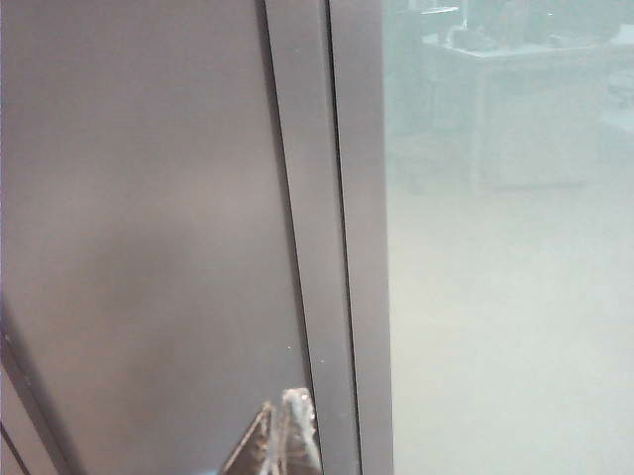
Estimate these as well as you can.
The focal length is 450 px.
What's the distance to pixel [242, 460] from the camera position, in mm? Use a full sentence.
Pixel [242, 460] lies at roughly 77 mm from the camera.
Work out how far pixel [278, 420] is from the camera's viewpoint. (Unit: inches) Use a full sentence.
The camera is separated from pixel [278, 420] by 3.5 in.
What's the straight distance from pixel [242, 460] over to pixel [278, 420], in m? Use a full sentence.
distance from pixel [242, 460] to pixel [278, 420] is roughly 0.013 m
